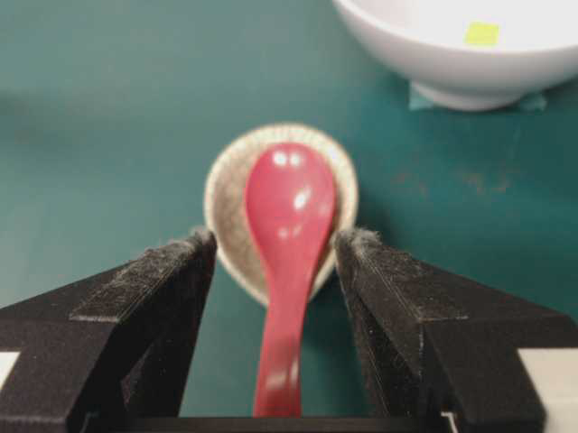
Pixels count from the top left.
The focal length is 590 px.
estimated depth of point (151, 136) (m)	0.30
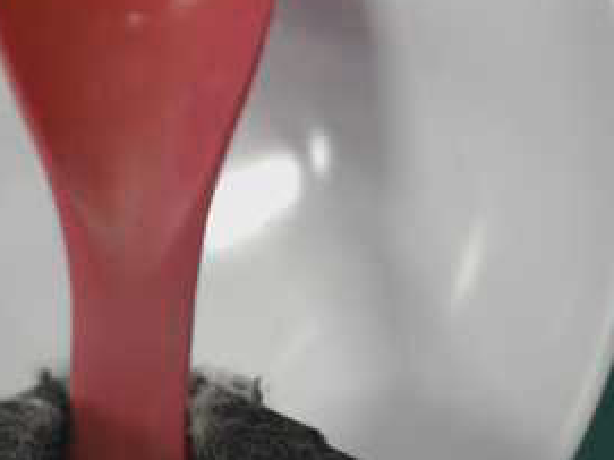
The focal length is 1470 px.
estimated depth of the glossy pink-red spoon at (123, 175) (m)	0.17
